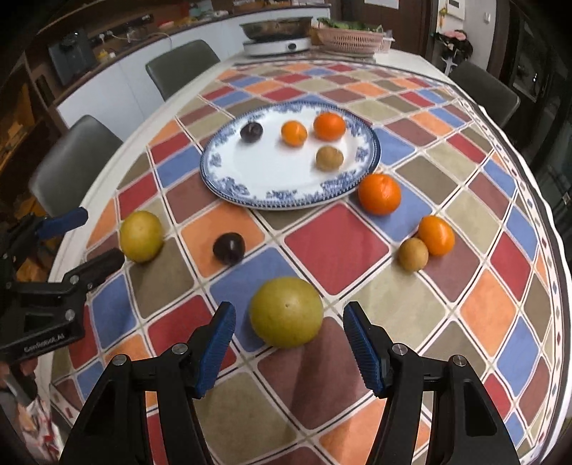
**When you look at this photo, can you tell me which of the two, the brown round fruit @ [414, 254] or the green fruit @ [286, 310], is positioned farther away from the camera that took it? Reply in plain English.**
Between the brown round fruit @ [414, 254] and the green fruit @ [286, 310], the greater distance from the camera belongs to the brown round fruit.

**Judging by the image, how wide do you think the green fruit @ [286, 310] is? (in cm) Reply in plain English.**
For the green fruit @ [286, 310], the width is 4.5 cm.

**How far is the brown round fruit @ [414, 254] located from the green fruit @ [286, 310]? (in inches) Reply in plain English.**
The vector from the brown round fruit @ [414, 254] to the green fruit @ [286, 310] has a length of 4.2 in.

